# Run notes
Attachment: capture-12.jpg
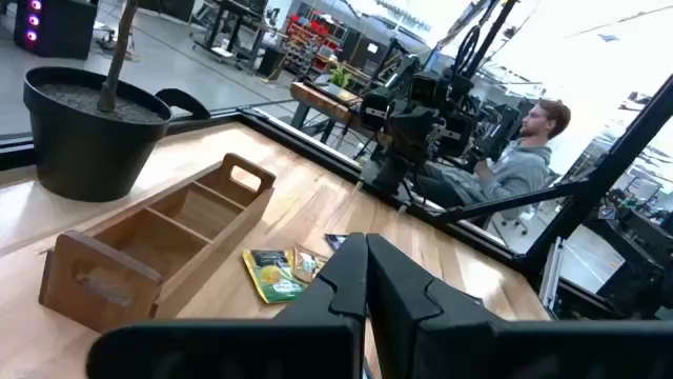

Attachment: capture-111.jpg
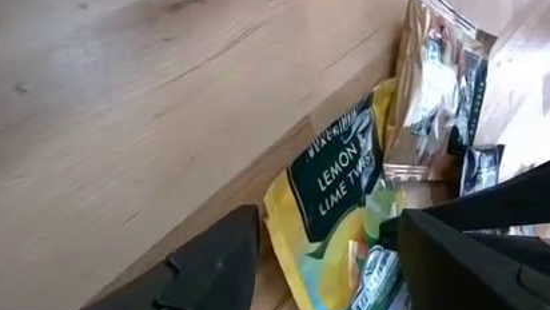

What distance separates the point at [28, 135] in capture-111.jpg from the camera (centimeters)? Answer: 7.1 cm
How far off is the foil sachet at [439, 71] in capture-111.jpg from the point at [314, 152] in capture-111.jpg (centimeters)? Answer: 6.1 cm
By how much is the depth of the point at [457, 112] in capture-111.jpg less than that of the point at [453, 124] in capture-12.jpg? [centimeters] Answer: 38.2 cm
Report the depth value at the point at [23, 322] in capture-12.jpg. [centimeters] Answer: 21.9 cm
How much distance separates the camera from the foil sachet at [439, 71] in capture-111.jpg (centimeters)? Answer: 14.4 cm
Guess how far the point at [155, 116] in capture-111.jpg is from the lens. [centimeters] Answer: 8.5 cm
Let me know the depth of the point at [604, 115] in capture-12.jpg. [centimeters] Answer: 353.9 cm
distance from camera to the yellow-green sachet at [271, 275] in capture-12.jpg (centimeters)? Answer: 33.5 cm
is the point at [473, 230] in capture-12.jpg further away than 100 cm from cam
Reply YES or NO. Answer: NO
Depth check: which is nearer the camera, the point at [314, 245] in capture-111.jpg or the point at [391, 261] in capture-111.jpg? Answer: the point at [314, 245] in capture-111.jpg
